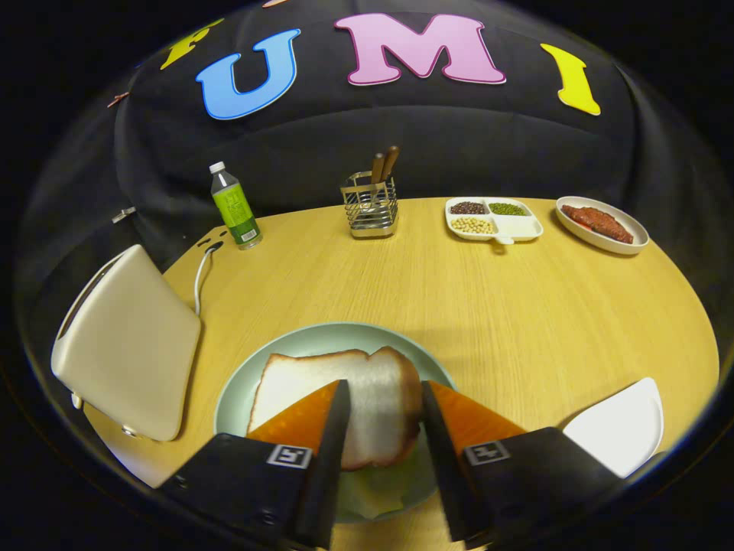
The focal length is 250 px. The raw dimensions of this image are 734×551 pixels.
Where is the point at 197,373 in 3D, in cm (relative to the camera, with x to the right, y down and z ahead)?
(-20.1, 12.6, 22.1)

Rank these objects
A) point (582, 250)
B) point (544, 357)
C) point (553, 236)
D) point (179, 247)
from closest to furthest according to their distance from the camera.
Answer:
point (544, 357)
point (582, 250)
point (553, 236)
point (179, 247)

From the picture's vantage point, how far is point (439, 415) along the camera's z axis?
3.76 inches

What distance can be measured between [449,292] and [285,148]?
534 millimetres

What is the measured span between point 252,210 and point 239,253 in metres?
0.254

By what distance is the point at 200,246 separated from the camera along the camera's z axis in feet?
1.891

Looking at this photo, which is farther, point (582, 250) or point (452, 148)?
point (452, 148)

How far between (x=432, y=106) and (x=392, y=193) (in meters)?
0.264

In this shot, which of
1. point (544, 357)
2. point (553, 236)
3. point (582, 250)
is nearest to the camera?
point (544, 357)

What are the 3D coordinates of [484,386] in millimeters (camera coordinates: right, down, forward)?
(93, 101, 166)

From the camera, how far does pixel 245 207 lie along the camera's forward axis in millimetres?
449

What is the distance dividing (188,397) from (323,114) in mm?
624

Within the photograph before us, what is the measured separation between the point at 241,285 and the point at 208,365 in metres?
0.163

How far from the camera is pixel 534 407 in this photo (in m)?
0.135

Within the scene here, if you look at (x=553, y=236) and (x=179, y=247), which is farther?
(x=179, y=247)

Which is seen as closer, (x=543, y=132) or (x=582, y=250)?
(x=582, y=250)

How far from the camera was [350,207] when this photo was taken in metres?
0.383

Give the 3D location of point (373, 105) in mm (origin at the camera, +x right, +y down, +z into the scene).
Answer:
(4, -416, 417)

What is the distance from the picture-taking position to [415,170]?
0.511 metres

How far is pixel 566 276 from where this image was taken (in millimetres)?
240

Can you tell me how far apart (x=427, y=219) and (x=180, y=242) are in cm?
90.4

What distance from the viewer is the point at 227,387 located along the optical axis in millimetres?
163

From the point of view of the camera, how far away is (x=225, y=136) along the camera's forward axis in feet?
1.602
